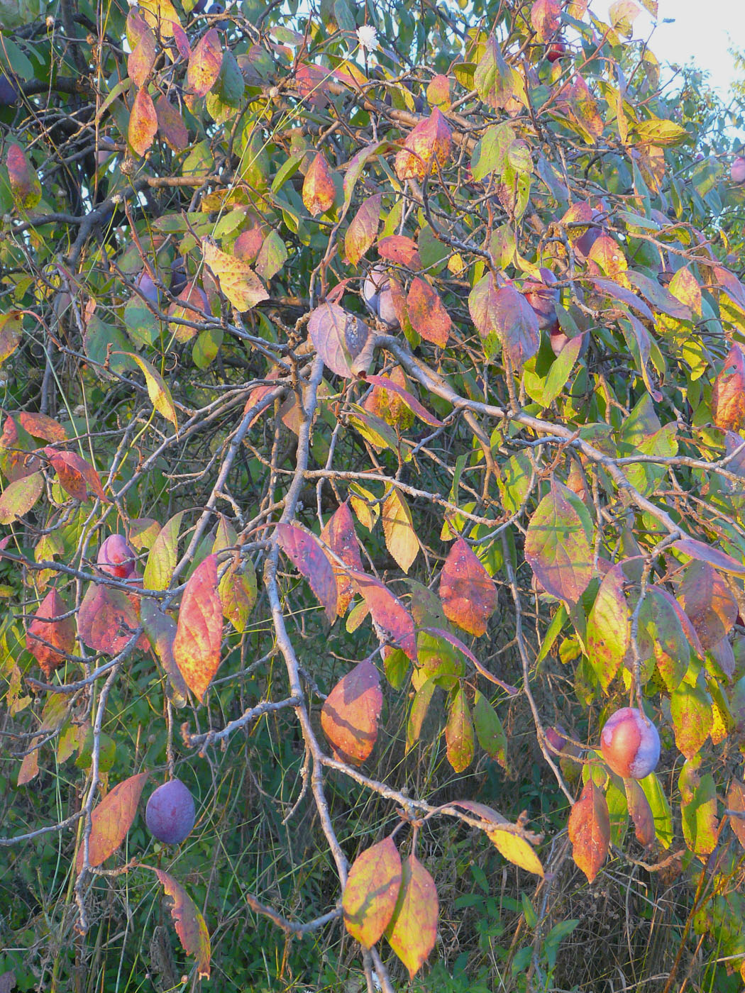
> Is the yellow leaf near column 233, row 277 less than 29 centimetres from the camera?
no
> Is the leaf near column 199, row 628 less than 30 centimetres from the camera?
no
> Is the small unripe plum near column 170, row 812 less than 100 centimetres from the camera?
yes
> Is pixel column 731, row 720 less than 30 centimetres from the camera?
no
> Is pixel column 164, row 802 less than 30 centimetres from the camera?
no
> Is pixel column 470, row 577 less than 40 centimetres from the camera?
no
